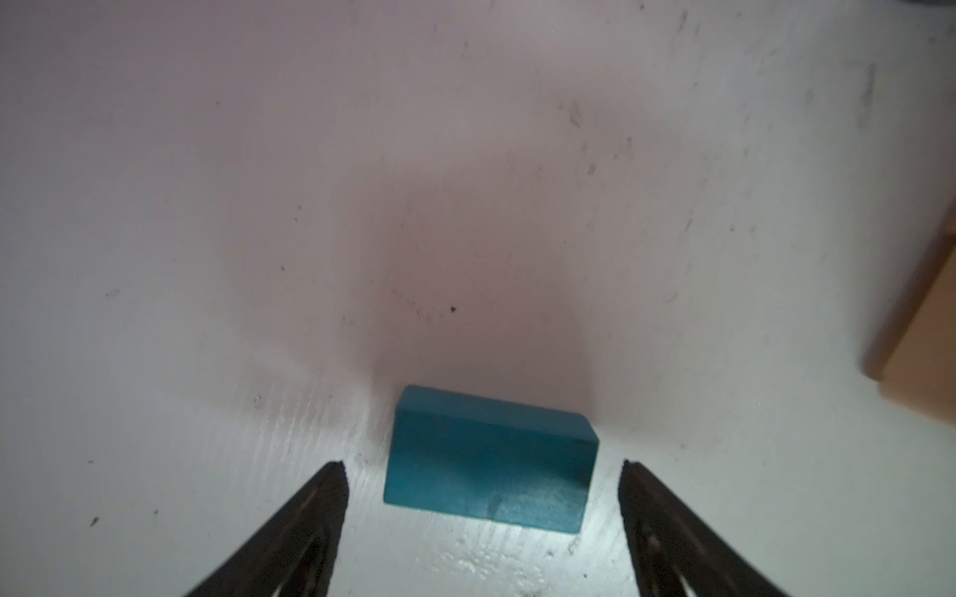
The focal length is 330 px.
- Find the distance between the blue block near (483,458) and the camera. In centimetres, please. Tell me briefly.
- The blue block near (483,458) sits 9.6 cm from the camera.
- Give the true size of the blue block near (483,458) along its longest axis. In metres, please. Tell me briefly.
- The maximum extent of the blue block near (483,458) is roughly 0.058 m.
